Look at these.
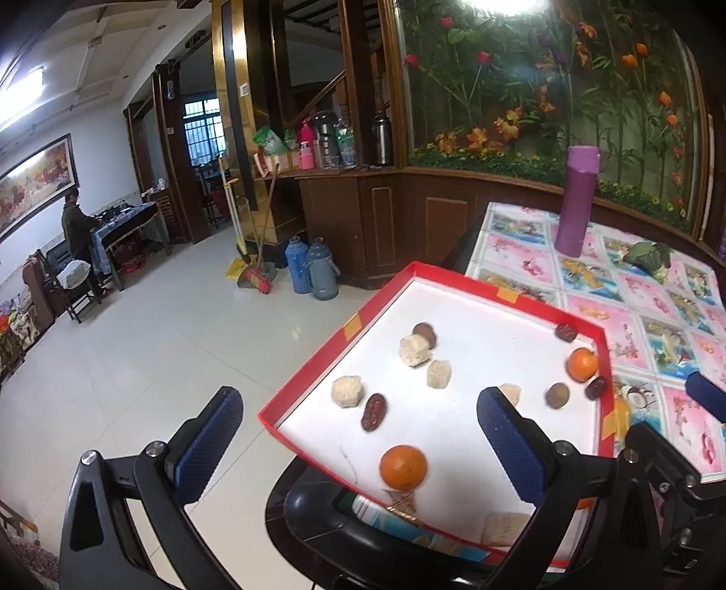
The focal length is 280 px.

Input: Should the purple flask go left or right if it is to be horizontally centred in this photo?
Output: left
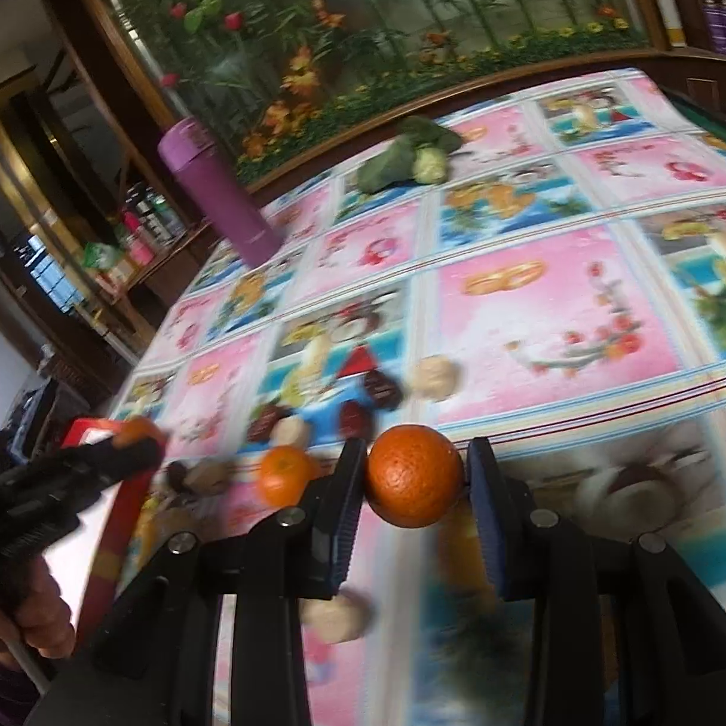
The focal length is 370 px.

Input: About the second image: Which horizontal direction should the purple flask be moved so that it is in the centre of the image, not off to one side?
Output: right
